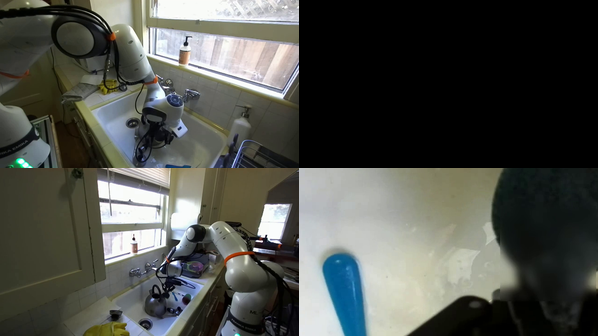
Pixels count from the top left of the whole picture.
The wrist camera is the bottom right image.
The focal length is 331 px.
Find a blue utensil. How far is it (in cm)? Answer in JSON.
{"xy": [347, 302], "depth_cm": 23.1}
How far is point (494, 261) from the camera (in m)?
0.250
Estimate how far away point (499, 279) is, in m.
0.256
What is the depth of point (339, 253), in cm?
22.1
